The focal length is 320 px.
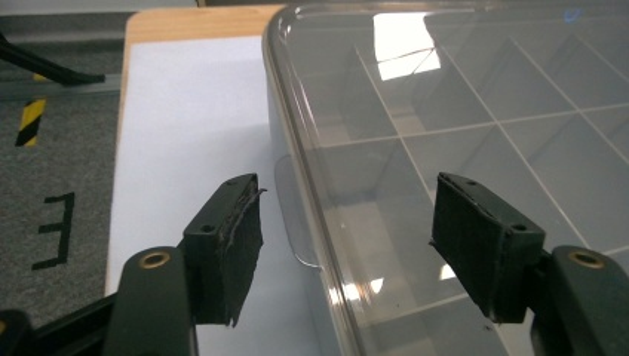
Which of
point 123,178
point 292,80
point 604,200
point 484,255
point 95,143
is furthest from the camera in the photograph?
point 95,143

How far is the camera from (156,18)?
320 millimetres

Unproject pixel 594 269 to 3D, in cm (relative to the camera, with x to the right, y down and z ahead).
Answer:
(5.3, 1.7, 6.1)

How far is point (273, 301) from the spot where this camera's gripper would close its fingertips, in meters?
0.087

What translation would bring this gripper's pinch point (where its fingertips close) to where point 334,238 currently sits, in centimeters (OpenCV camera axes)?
(-0.4, 1.1, -1.2)

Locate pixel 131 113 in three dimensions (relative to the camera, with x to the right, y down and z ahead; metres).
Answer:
(-0.132, -0.046, 0.230)

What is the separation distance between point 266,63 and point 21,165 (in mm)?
1085

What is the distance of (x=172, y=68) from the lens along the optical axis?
0.850ft

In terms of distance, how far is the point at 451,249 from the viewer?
9.0 cm

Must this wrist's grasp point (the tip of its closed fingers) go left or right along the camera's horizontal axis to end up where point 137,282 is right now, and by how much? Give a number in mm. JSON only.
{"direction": "left", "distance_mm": 43}

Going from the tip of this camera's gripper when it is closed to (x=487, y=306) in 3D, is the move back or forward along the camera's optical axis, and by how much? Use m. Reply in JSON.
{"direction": "back", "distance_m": 0.038}

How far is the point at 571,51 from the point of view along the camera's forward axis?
0.743 ft

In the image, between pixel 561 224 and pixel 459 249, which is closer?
pixel 459 249

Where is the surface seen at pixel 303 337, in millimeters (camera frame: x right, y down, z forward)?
(-6, 81, 162)

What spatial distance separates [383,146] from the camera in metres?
0.167

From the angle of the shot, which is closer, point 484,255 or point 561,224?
point 484,255

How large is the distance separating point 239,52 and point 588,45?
26.7 cm

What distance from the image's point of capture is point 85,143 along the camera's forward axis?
3.111 ft

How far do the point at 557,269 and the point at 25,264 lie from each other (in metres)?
1.019

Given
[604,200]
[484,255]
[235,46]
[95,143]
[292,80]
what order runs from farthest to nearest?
1. [95,143]
2. [235,46]
3. [604,200]
4. [292,80]
5. [484,255]

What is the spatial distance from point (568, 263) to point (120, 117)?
0.262 m

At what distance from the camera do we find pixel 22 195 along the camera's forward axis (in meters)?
0.841

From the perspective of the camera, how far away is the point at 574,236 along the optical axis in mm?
148

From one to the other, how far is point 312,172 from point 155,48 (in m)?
0.233

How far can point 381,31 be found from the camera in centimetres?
19.3

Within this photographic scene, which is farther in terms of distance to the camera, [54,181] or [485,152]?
[54,181]

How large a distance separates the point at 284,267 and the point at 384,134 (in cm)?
9.2
